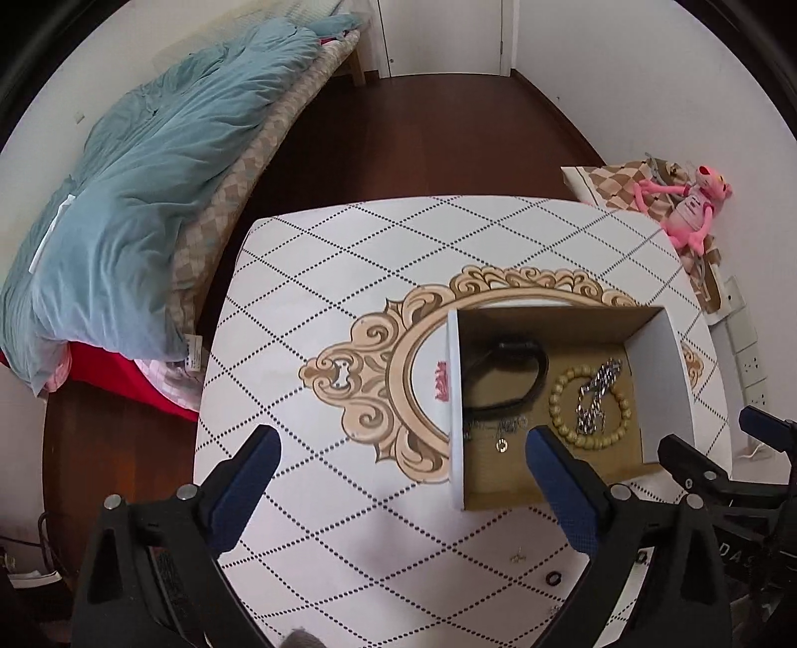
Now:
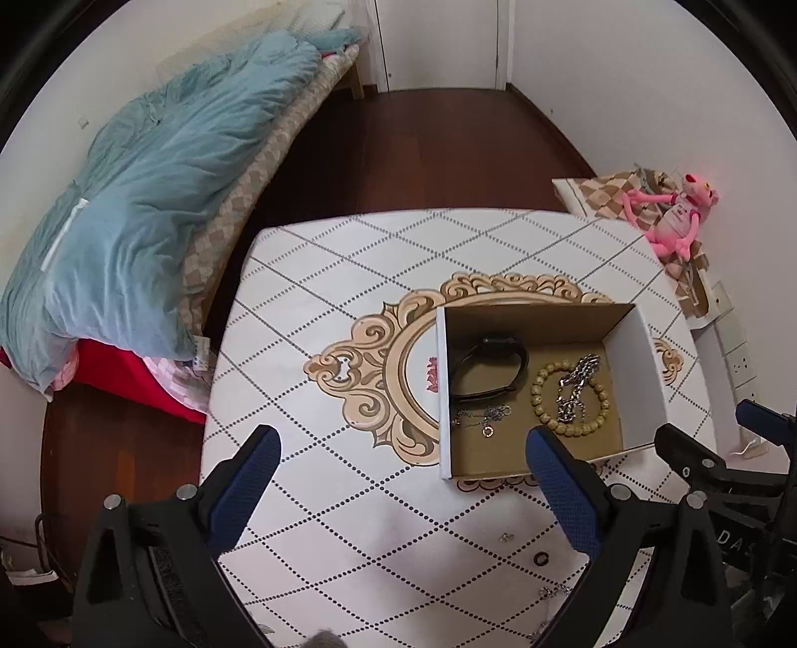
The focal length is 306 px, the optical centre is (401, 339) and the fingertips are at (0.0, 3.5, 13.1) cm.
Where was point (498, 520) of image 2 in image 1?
[510, 540]
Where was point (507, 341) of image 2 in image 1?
[525, 346]
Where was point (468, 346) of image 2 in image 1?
[483, 350]
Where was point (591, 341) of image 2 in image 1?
[611, 343]
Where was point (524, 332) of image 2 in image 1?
[542, 334]
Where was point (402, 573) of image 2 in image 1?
[406, 595]
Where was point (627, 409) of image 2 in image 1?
[649, 420]
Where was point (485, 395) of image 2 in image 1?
[501, 406]
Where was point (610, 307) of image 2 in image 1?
[637, 310]
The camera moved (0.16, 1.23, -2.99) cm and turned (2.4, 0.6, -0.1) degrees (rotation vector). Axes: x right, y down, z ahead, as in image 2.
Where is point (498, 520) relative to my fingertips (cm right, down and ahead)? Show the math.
Match in image 1: (510, 540)
Lens distortion: too large to triangulate
Depth by eye ≈ 20.9 cm
Right of the camera ≈ 8.0 cm
Down from the camera ≈ 14.8 cm
From the fingertips = (right, down, depth) - fingertips = (8.0, 14.8, 20.9) - (0.0, 3.5, 13.1) = (8.0, 11.3, 7.8) cm
Would the fingertips close on that exact spot? no
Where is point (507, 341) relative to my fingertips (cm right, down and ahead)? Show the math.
Match in image 1: (525, 346)
Lens distortion: small
Without the rotation = (525, 346) rotated by (-2.4, -0.6, 0.1) degrees = (521, 359)
Shift in y = 359 - 341 = 18 px
Pixels from centre = 359 - 339 = 20 px
Depth = (focal length * move down - pixels from centre * move ahead) / shift = (306 * 1.23 - 20 * (-2.99)) / 18 = (376.38 - (-59.8)) / 18 = 436.18 / 18 = 24.2 cm
Right of the camera ≈ 8.8 cm
Down from the camera ≈ 0.2 cm
From the fingertips = (right, down, depth) - fingertips = (8.8, 0.2, 24.2) - (0.0, 3.5, 13.1) = (8.8, -3.3, 11.1) cm
Would the fingertips close on that exact spot? no
